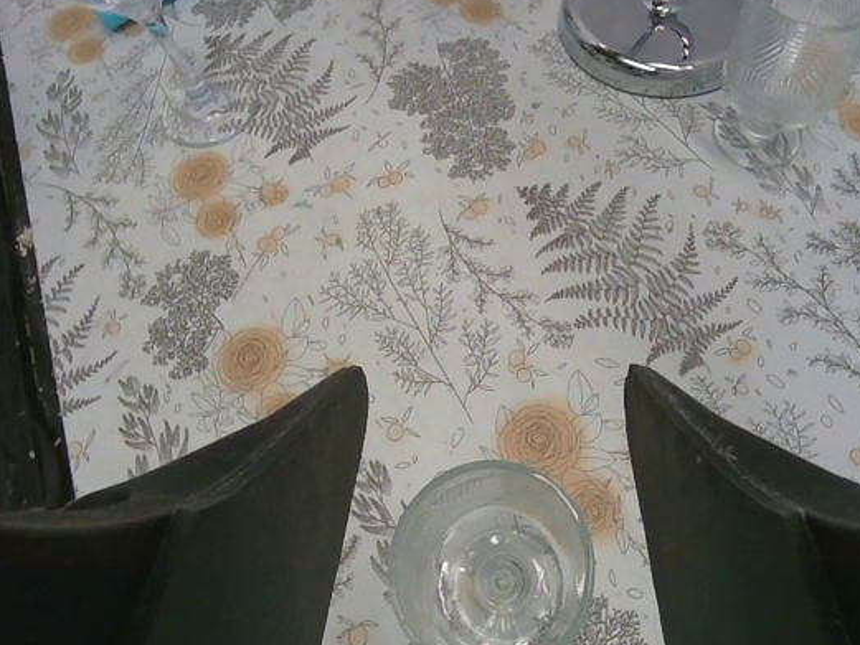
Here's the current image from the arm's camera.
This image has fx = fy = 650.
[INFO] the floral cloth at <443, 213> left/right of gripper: left
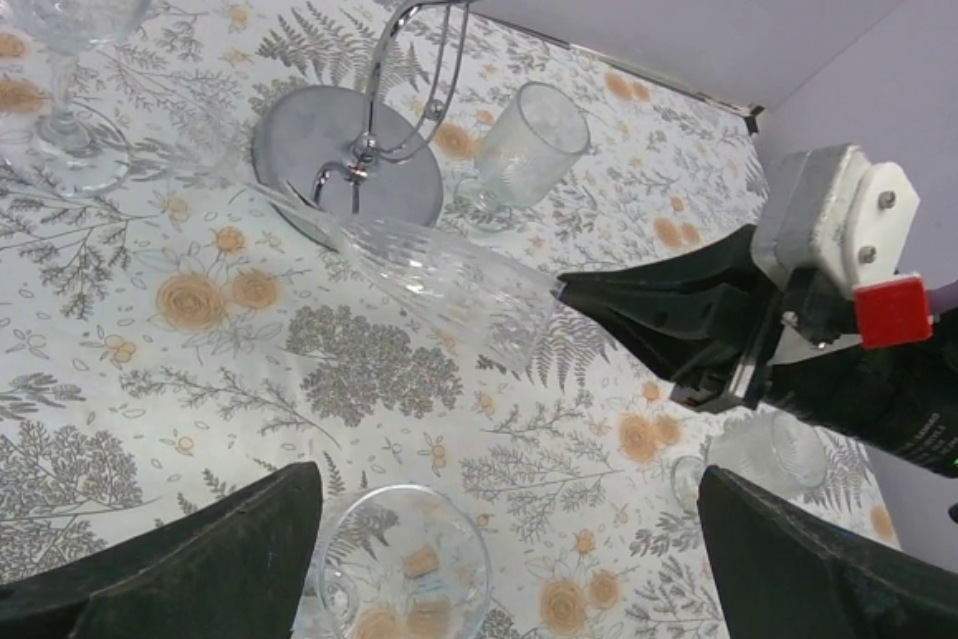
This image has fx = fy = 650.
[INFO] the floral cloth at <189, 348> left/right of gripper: left
